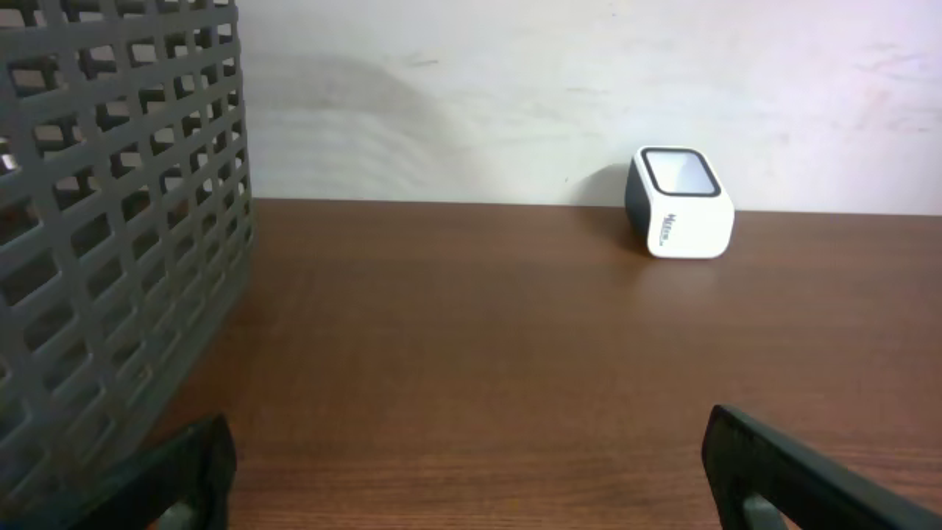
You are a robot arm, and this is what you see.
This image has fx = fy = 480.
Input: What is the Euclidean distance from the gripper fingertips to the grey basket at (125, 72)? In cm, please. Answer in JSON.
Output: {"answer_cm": 24.7}
